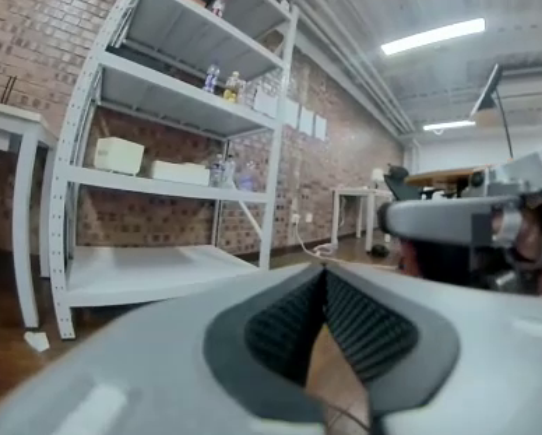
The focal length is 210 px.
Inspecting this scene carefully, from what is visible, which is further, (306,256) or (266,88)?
(306,256)

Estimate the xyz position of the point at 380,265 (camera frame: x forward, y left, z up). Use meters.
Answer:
(1.893, -1.025, -0.500)

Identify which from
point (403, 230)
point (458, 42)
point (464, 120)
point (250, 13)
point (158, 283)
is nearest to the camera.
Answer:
point (403, 230)

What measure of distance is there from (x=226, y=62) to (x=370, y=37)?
97.01 inches

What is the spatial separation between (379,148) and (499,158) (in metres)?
3.03

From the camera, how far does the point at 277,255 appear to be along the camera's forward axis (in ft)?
6.86

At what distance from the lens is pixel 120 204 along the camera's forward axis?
3.942ft

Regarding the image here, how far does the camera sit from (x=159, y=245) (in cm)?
138.7

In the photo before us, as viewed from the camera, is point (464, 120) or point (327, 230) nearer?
point (327, 230)

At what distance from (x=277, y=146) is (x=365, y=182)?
8.818ft

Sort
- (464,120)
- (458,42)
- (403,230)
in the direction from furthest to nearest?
(464,120)
(458,42)
(403,230)

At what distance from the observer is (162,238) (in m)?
1.39

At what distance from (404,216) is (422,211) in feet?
0.04

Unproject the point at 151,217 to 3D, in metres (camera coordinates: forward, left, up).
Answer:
(1.330, 0.765, -0.026)

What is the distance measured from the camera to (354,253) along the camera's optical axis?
89.53 inches

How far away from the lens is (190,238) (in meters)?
1.52

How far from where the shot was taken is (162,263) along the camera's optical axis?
1.12 metres

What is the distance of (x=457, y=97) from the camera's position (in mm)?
2691

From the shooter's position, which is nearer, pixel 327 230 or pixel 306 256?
pixel 306 256

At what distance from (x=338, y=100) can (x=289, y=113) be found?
1181 mm

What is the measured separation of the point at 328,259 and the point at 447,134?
4719 millimetres

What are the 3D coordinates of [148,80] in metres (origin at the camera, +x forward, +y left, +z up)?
(0.669, 0.500, 0.491)

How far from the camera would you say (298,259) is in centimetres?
202.9
